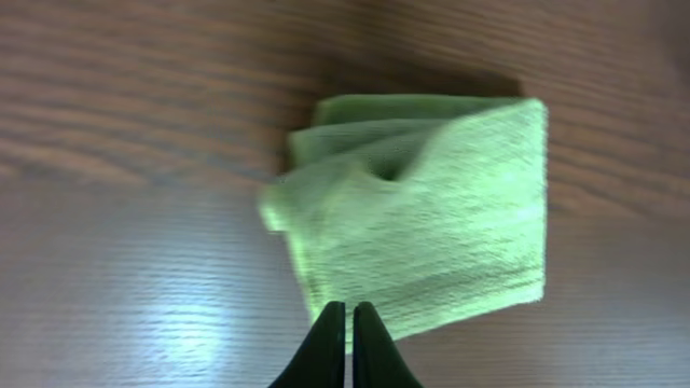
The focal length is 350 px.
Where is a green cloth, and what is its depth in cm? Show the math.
Pixel: (405, 206)
Edge pixels: (401, 336), (403, 95)
Size in the image = √((403 − 401)² + (336 − 95)²) = 241 px
True size ≈ 14.1 cm
Depth = focal length × true size / size in the image = 350 × 14.1 / 241 = 20.5 cm
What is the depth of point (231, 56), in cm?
19.4
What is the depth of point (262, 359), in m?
0.213
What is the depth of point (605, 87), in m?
0.246
